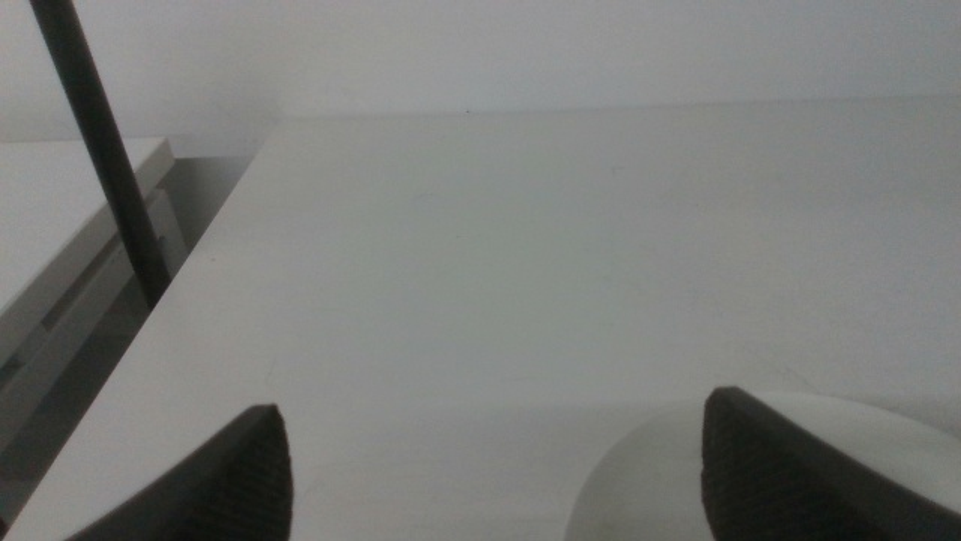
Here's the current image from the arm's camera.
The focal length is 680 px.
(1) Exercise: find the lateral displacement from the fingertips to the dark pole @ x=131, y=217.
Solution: 21.6 centimetres to the left
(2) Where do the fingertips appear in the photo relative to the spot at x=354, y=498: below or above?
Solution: above
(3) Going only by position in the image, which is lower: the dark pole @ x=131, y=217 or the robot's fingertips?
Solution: the robot's fingertips
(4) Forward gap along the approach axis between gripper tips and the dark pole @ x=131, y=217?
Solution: 30.3 centimetres
